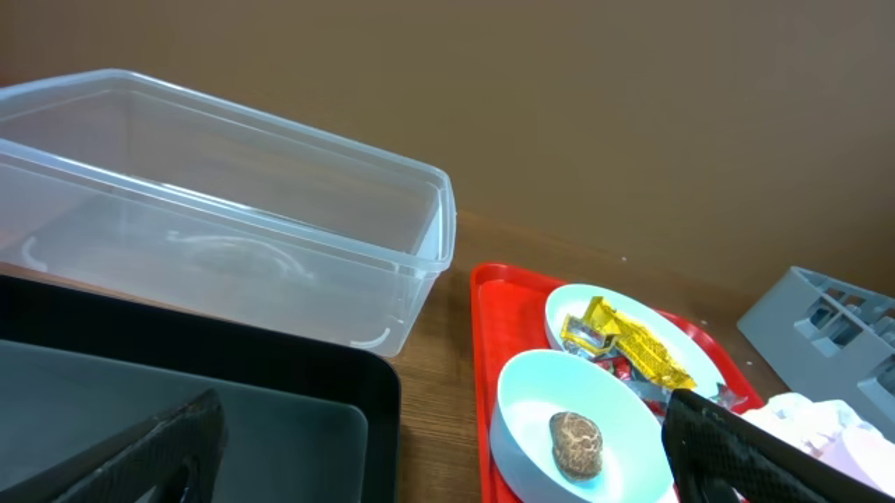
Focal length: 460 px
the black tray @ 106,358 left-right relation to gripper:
left
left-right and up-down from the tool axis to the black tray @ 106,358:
left: 200 millimetres / down: 100 millimetres
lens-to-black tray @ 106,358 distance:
264 millimetres
